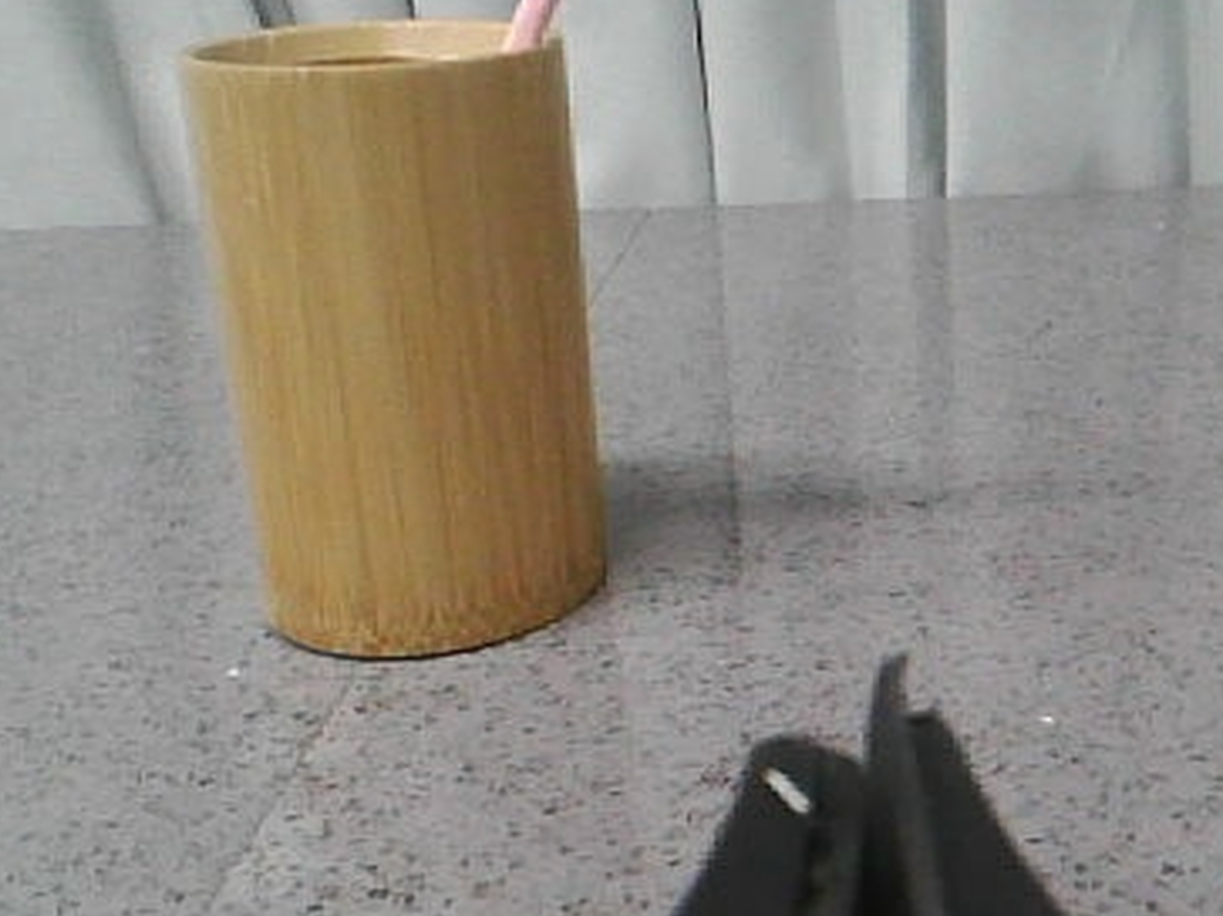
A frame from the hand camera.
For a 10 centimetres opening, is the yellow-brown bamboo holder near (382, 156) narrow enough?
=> yes
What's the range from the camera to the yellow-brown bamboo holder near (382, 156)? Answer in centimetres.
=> about 33.1 centimetres
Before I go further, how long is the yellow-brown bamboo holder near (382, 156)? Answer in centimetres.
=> about 15.0 centimetres
